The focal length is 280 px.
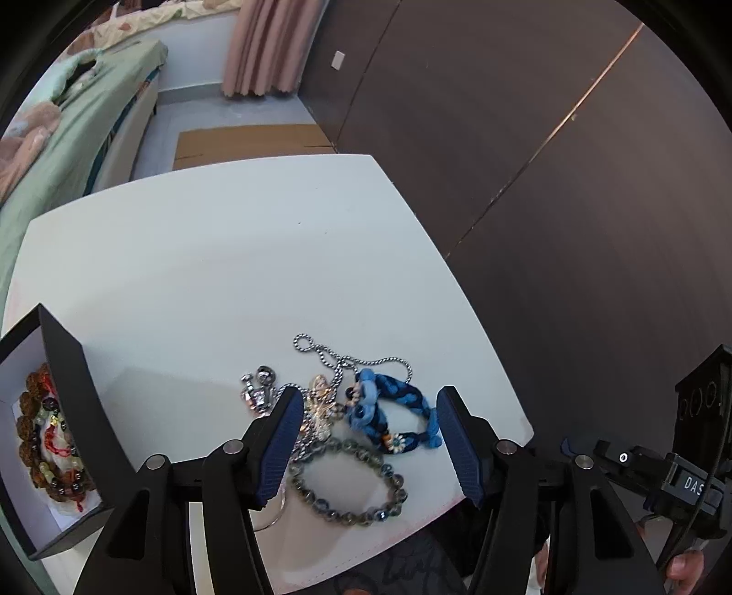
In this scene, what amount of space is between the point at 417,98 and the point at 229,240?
738mm

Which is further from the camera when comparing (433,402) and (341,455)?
(433,402)

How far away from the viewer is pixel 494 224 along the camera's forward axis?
0.554 metres

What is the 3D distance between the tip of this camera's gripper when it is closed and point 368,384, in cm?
2.4

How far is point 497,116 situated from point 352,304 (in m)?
0.568

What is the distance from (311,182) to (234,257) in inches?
4.67

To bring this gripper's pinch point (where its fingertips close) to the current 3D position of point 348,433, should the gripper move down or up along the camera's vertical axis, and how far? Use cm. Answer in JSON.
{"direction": "down", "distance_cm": 3.7}

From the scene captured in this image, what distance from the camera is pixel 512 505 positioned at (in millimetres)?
50

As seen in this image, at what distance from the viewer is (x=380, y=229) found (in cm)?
25.4

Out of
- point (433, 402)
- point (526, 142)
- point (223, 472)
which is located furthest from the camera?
point (526, 142)

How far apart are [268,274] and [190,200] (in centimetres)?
11.2

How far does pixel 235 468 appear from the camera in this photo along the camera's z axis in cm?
6.5

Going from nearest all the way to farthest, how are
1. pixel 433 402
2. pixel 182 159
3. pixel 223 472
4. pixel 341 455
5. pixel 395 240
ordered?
pixel 223 472, pixel 341 455, pixel 433 402, pixel 395 240, pixel 182 159

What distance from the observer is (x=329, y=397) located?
0.564 feet

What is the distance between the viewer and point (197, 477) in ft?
0.203

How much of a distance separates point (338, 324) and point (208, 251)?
116 millimetres

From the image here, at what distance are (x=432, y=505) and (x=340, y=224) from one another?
23.4 centimetres

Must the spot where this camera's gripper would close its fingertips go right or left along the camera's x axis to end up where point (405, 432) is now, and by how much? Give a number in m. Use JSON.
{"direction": "right", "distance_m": 0.025}

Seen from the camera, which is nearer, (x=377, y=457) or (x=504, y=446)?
(x=504, y=446)

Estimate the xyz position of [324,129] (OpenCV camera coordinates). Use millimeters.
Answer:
(-206, -878, 1088)

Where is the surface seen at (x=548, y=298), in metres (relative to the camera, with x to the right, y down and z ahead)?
(0.363, -0.039, 0.485)

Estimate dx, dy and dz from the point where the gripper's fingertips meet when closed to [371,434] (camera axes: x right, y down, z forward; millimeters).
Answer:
(2, 30, 18)

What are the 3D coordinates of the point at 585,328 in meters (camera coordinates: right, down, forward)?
(0.415, 0.020, 0.420)

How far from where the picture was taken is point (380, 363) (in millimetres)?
194

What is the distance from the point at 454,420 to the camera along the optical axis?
91 millimetres

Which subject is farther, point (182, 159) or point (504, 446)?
point (182, 159)

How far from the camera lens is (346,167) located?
0.284 metres
